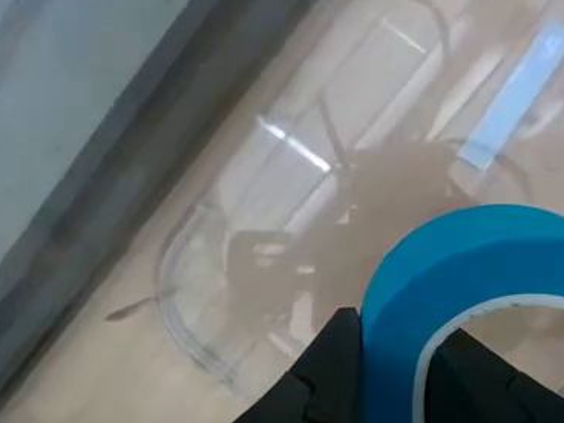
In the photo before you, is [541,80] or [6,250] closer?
[541,80]

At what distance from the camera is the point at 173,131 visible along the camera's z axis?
14.8 centimetres

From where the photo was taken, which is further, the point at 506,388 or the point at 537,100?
the point at 537,100

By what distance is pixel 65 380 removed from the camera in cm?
16.2

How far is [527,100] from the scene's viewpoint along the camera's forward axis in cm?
13.1

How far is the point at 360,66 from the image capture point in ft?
0.461

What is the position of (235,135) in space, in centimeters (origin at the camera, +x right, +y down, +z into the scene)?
(-1.3, -2.2, 14.8)

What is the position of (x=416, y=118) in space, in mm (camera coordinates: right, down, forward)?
(38, -26, 138)

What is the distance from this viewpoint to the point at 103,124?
15.3cm

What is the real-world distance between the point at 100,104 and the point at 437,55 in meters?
0.098

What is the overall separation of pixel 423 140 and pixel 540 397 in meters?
0.089

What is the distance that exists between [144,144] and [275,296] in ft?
0.191

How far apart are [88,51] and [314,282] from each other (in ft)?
0.313

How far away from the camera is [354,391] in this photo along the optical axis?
6.9cm

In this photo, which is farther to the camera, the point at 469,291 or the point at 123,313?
the point at 123,313

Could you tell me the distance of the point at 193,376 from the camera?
0.503 ft

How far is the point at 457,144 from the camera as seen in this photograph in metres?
0.136

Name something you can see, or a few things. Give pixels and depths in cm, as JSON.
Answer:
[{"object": "blue tape roll", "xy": [534, 327], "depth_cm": 12.9}]
